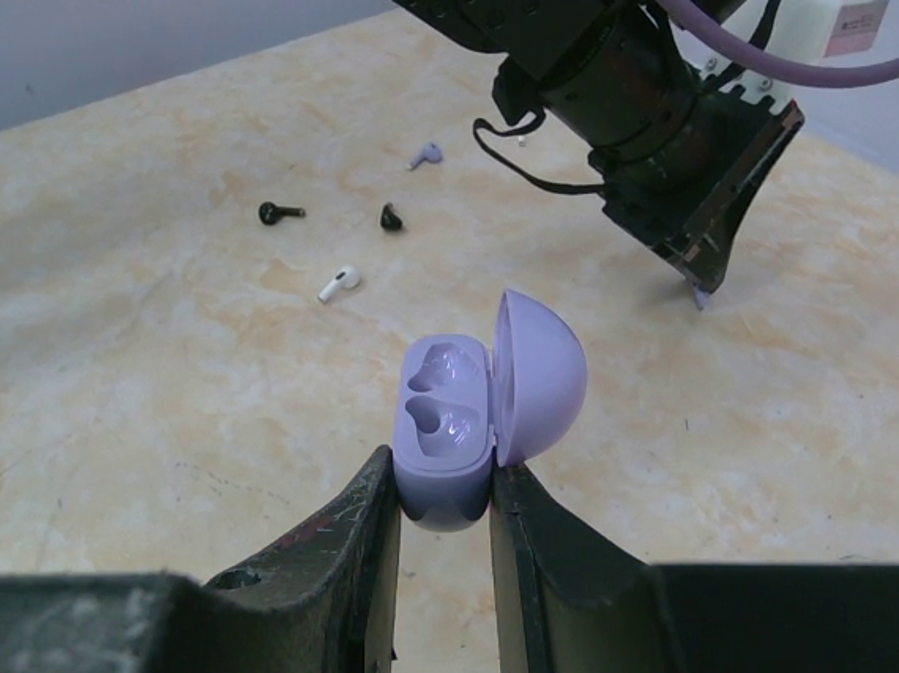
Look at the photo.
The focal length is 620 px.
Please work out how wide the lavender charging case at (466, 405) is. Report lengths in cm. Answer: 4.7 centimeters
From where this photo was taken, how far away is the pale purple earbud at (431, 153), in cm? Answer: 51.0 centimeters
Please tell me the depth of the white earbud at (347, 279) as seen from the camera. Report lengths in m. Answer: 0.408 meters
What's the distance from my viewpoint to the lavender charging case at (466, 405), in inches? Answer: 5.2 inches
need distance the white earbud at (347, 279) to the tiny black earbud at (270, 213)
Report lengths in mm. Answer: 99 millimeters
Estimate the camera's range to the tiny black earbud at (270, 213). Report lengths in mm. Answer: 455 millimeters
